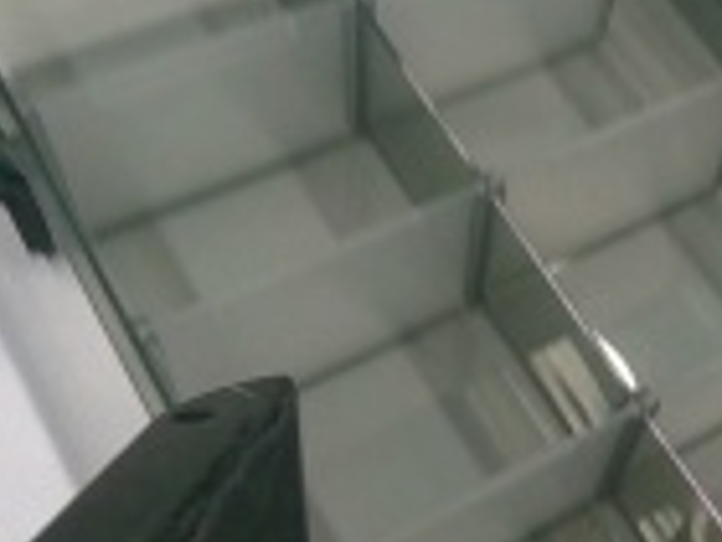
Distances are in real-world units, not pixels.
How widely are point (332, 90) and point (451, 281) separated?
0.048 metres

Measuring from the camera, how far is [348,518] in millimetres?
207

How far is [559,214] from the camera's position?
0.712 feet

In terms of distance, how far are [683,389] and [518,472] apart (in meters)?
0.032

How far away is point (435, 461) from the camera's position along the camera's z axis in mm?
212

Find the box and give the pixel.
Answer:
(538, 240)

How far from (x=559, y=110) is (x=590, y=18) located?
0.073ft

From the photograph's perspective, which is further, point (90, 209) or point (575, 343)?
point (90, 209)

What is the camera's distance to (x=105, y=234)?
0.239 metres

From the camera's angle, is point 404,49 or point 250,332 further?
point 404,49

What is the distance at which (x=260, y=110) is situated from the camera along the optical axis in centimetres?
23.1

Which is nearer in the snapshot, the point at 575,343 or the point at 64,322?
the point at 575,343

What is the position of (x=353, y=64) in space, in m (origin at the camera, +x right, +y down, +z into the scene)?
(0.000, -0.040, 0.231)

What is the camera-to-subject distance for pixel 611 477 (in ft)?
0.650

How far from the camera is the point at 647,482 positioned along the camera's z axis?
18.5 centimetres

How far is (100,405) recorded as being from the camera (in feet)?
0.727

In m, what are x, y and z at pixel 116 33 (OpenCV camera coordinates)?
(-0.048, -0.048, 0.252)

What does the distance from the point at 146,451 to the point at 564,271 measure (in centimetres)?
15.8
